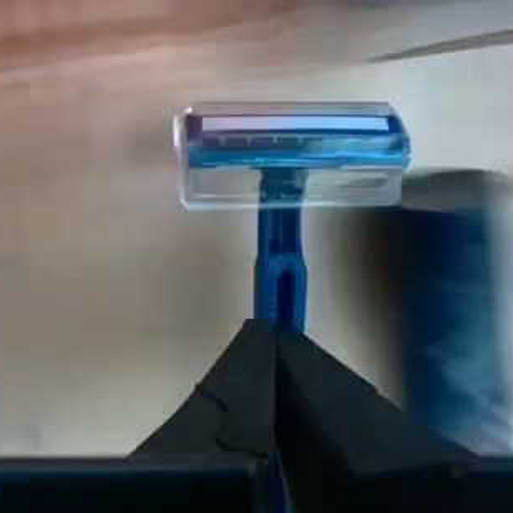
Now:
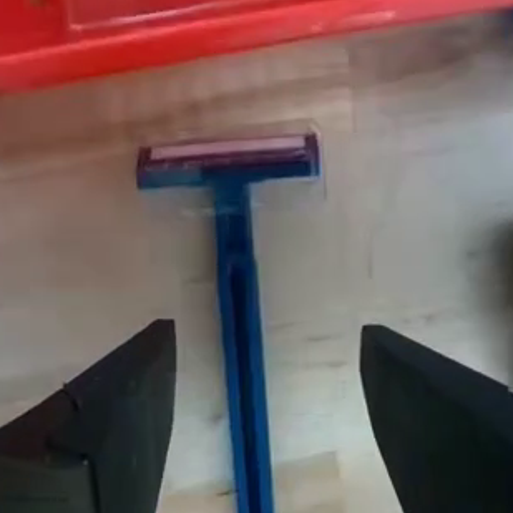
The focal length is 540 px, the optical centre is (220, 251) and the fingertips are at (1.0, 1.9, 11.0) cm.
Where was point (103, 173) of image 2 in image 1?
out of view
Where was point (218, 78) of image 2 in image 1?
[11, 8]
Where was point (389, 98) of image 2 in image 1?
[216, 47]
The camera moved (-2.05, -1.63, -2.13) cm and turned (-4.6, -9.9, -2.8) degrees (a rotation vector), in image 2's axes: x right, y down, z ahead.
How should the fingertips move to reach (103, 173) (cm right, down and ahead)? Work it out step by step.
Match in image 1: out of view, so can't triangulate
Depth ≈ 12.9 cm
Right of the camera = (x − centre x) × depth / focal length = (103 − 220) × 12.9 / 540 = -2.8 cm
Down from the camera = (y − centre y) × depth / focal length = (173 − 251) × 12.9 / 540 = -1.9 cm
Offset = (right, down, depth) − fingertips = (-2.8, -1.9, 12.9) − (1.0, 1.9, 11.0) = (-3.8, -3.8, 1.9) cm
Between the fingers? no
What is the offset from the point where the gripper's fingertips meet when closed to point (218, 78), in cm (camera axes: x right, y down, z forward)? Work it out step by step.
Match in image 1: (11, 8)
Lens distortion: small
Corrected for the turn = (11, 8) rotated by (4.6, 9.9, 2.8) degrees = (119, -40)
Shift in y = -40 − 78 = -118 px
Pixels from centre = -40 − 251 = -291 px
Depth = (focal length × move down − pixels from centre × move ahead) / shift = (540 × (-1.63) − (-291) × (-2.13)) / (-118) = (-880.2 − 619.83) / (-118) = -1500.03 / (-118) = 12.7 cm
Right of the camera = (x − centre x) × depth / focal length = (218 − 220) × 12.7 / 540 = 0.0 cm
Down from the camera = (y − centre y) × depth / focal length = (78 − 251) × 12.7 / 540 = -4.1 cm
Offset = (right, down, depth) − fingertips = (0.0, -4.1, 12.7) − (1.0, 1.9, 11.0) = (-1.0, -6.0, 1.7) cm
Between the fingers? no
